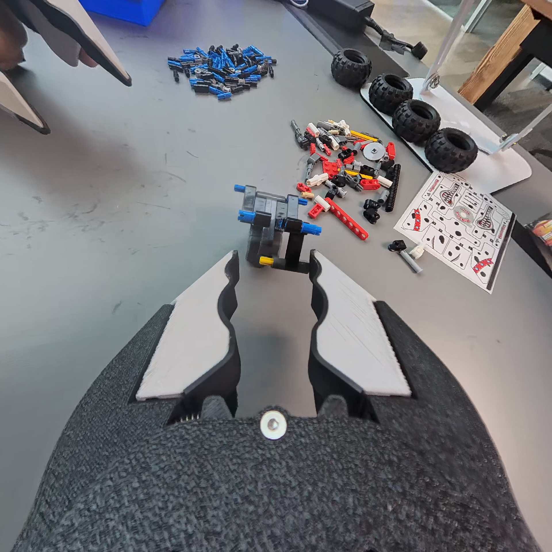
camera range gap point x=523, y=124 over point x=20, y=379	70.8in.
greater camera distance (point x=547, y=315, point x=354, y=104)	Point x=354, y=104.
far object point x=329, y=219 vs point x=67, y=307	Point x=329, y=219.
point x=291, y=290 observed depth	7.2in.
